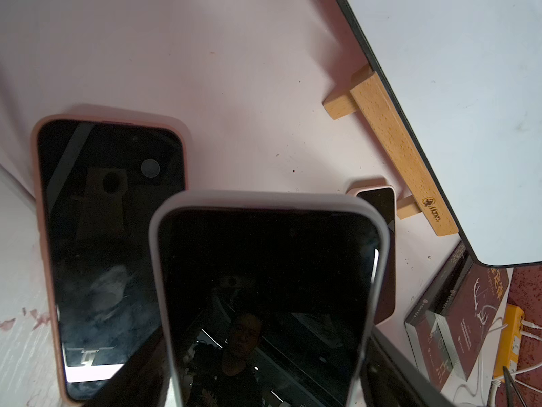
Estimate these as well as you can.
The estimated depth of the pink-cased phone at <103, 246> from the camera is 12.7 centimeters.
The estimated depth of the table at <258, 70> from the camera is 18.5 centimeters.
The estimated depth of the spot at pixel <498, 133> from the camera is 19.1 centimeters.
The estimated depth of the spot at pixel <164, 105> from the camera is 15.1 centimeters.
